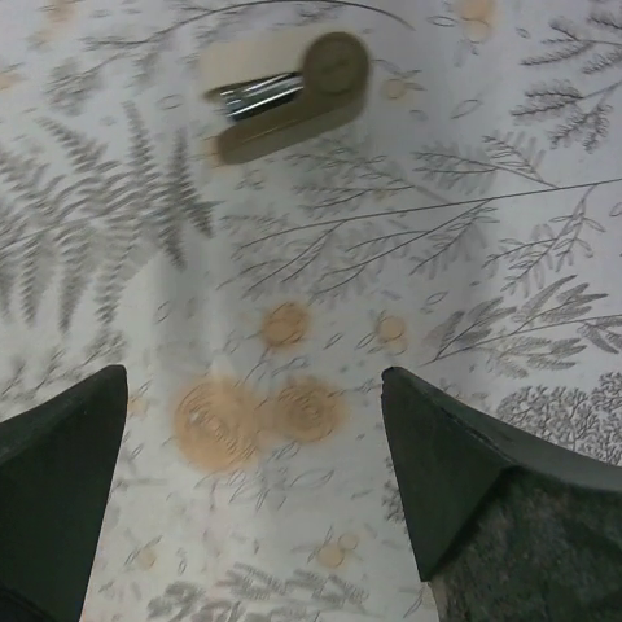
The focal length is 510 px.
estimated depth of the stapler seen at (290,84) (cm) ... 18.6
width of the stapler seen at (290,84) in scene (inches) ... 2.2
